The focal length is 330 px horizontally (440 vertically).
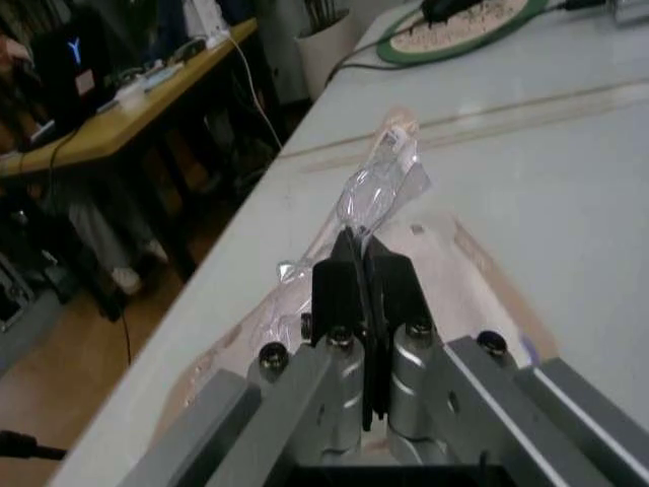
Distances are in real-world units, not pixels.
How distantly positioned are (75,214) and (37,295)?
1093mm

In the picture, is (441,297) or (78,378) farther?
(78,378)

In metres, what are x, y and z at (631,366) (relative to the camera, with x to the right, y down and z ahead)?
(0.125, 0.037, 0.132)

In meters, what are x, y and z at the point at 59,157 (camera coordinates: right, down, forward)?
(-0.849, -0.209, 1.053)

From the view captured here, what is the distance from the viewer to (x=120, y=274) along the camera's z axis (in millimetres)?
1699

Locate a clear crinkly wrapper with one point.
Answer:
[380,187]

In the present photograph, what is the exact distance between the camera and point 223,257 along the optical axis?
11.11 inches

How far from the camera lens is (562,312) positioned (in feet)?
0.502

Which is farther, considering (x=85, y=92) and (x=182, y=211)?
(x=182, y=211)

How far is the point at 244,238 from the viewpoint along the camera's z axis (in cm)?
28.9

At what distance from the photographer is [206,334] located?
0.230m

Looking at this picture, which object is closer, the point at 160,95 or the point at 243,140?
the point at 160,95

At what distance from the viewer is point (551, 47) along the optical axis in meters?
0.308

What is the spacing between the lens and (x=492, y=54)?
1.118 feet

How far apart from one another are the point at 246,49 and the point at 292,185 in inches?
47.51

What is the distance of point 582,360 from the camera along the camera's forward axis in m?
0.138

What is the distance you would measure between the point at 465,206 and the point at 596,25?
0.222 meters

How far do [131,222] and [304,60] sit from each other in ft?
4.023
